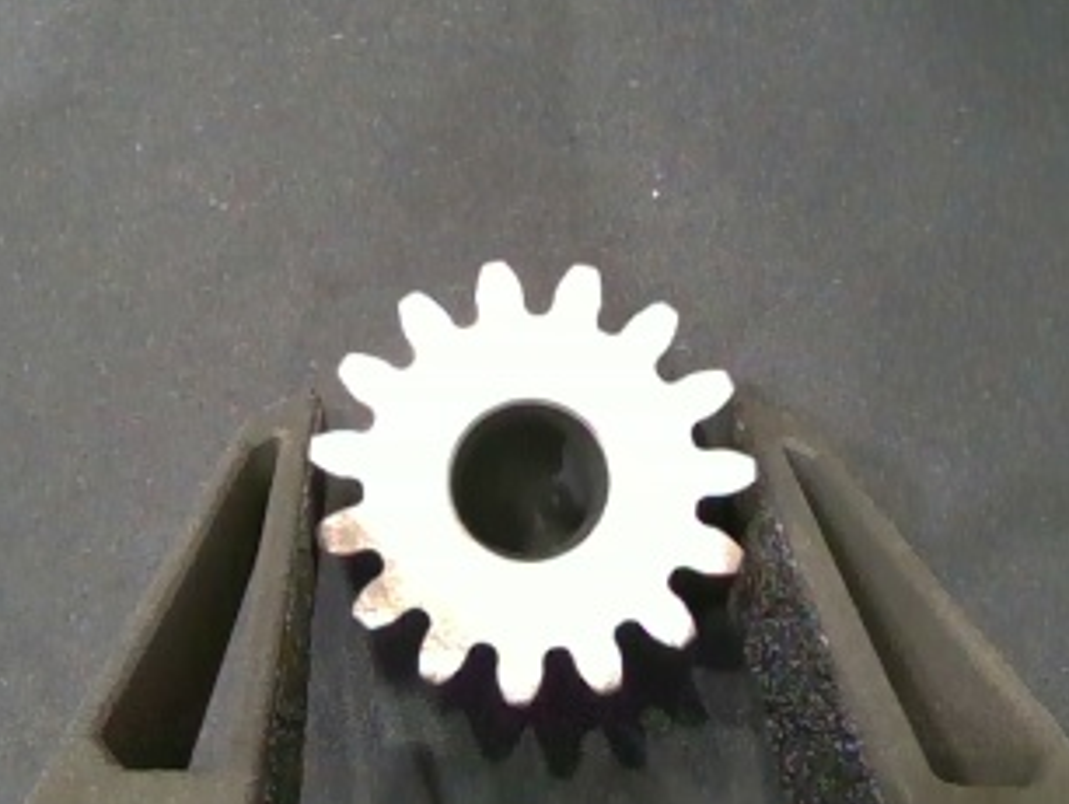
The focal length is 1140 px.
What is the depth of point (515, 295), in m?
0.114
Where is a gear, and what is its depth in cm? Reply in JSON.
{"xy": [532, 470], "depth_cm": 12.7}
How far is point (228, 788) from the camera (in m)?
0.074
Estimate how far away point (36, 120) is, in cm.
13.7
